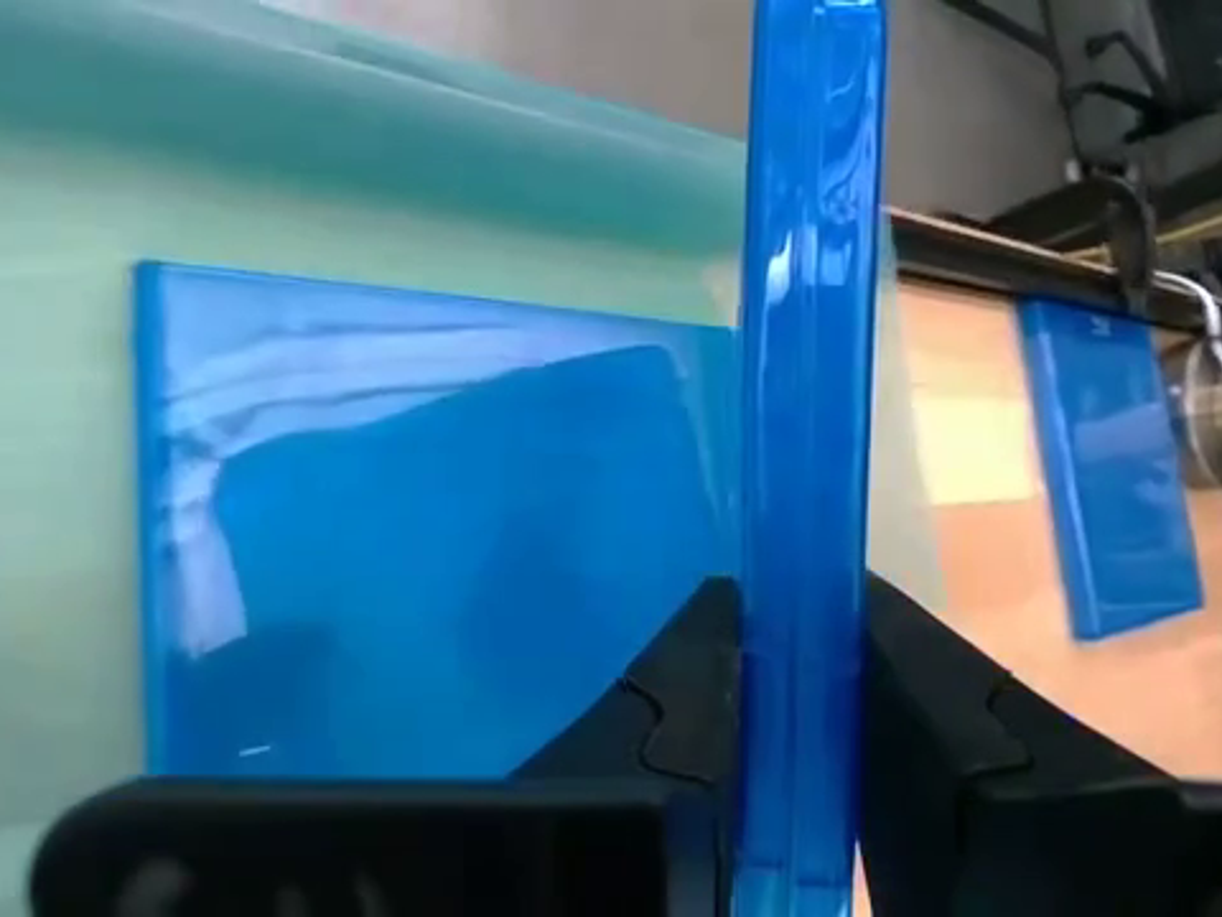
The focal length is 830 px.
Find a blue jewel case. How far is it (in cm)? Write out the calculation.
Location: (808, 383)
Endpoints: (743, 455), (867, 460)
Size in pixels = √((867 - 743)² + (460 - 455)²) = 124 px
Real size ≈ 1.3 cm
Depth = focal length · real size / size in pixels = 830 · 1.3 / 124 = 8.7 cm
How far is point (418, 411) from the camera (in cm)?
22.1
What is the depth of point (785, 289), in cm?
8.9
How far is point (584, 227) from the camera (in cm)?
26.5
